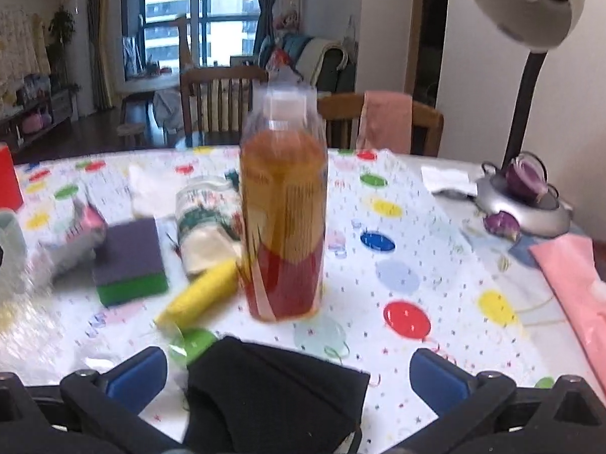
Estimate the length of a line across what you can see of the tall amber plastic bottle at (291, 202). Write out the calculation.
True span: about 6.2 cm
Edges: (241, 202), (326, 202)
Span in pixels = 326 - 241 = 85 px
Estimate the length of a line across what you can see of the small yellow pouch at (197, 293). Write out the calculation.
True span: about 2.8 cm
Edges: (189, 283), (210, 310)
Span in pixels = sqrt((210 - 189)^2 + (310 - 283)^2) = 34 px
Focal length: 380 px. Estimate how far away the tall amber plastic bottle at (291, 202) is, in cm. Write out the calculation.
Depth = focal length * true span / span in pixels = 380 * 6.2 / 85 = 27.7 cm
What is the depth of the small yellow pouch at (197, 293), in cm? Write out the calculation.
Depth = focal length * true span / span in pixels = 380 * 2.8 / 34 = 31.3 cm
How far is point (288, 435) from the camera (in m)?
0.201
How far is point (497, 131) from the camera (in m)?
0.775
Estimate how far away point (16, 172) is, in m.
0.616
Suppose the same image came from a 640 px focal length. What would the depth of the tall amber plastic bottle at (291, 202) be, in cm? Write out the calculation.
Depth = focal length * true span / span in pixels = 640 * 6.2 / 85 = 46.7 cm
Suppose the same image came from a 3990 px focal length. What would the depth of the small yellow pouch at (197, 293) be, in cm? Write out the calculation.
Depth = focal length * true span / span in pixels = 3990 * 2.8 / 34 = 328.6 cm
